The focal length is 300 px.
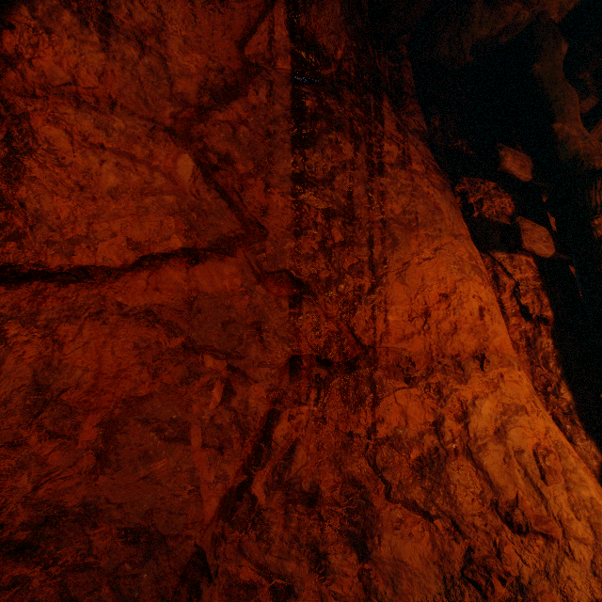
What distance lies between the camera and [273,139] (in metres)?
1.88

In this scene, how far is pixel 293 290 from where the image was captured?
5.77ft

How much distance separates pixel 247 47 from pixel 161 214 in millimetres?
1254

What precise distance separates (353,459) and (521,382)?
1169 millimetres

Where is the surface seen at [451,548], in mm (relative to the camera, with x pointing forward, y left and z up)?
(1484, -740, -1222)

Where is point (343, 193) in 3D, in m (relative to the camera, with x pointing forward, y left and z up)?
(2.00, -0.28, 0.72)

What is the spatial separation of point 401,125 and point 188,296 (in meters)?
2.30

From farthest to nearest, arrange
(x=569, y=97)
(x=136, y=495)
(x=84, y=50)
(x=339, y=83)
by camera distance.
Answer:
(x=569, y=97), (x=339, y=83), (x=84, y=50), (x=136, y=495)

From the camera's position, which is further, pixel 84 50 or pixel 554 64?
pixel 554 64

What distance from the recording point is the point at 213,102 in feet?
5.89

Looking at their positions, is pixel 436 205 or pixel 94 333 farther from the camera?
pixel 436 205

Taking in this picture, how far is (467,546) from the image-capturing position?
1.47 metres

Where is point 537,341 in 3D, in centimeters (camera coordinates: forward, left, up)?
(211, -165, -29)

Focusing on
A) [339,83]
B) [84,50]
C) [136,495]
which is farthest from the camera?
[339,83]

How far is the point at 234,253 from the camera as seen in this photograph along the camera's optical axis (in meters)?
1.67

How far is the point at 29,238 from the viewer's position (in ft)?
4.49

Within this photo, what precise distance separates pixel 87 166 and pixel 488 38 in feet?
12.4

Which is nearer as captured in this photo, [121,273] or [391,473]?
[121,273]

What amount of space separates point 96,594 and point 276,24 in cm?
317

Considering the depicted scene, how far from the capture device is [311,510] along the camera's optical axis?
1535mm

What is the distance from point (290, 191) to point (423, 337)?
4.07 ft

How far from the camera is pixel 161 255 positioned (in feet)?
5.15

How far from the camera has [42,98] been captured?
148 cm
